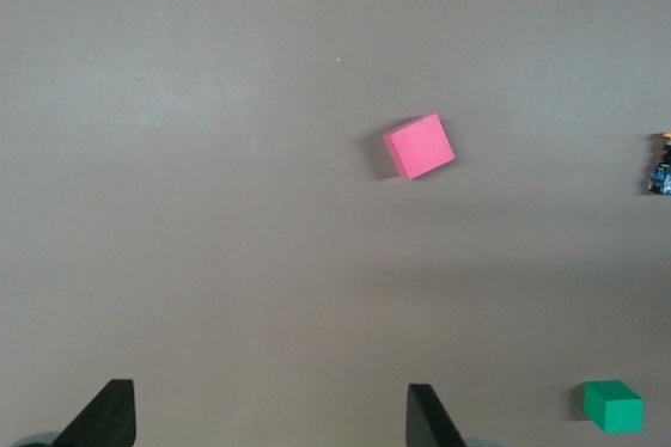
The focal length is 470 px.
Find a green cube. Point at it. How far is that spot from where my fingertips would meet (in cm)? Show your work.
Where the fingertips would meet: pixel (271, 409), depth ≈ 16.4 cm
Green cube: pixel (611, 403), depth ≈ 62.0 cm
Forward = object depth − fingertip depth = 62.0 − 16.4 = 45.6 cm
Right of the fingertips ≈ 43.1 cm
Down from the fingertips ≈ 16.6 cm
Distance = √(forward² + right² + down²) = √(45.6² + 43.1² + 16.6²) = 64.9 cm
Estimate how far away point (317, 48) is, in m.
0.58
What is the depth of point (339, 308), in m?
0.65
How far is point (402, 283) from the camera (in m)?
0.64
